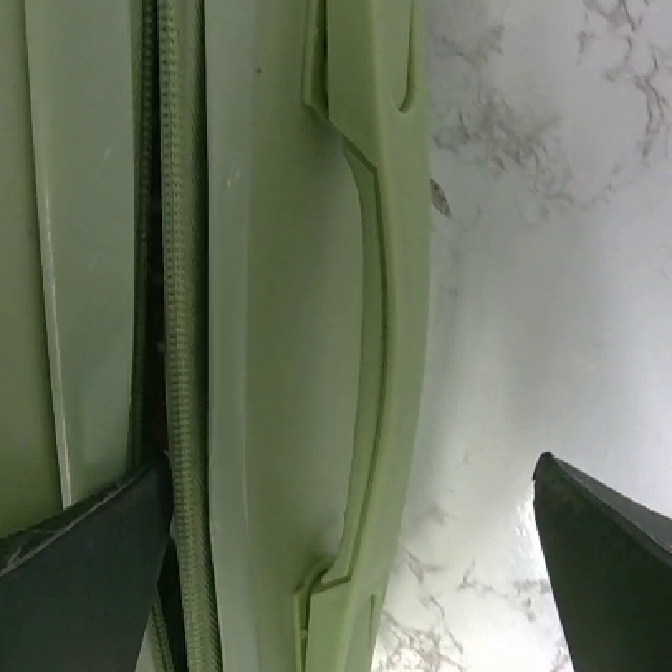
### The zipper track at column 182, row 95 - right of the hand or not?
No

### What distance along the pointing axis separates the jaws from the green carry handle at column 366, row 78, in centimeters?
4.8 centimeters

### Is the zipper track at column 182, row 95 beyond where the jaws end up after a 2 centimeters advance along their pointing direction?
Yes

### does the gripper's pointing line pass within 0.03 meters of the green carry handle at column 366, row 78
No

